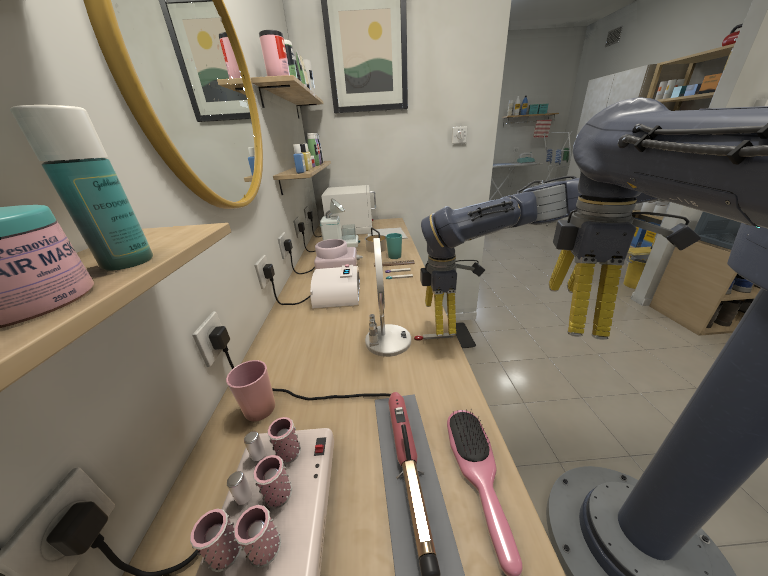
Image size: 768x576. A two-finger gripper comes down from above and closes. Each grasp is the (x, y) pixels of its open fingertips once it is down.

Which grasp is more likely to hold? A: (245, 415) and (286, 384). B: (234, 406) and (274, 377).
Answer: B

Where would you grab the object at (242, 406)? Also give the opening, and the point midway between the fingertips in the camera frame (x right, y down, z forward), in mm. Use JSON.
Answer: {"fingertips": [[235, 407], [275, 377]], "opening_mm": 85, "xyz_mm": [-242, 196, 539]}

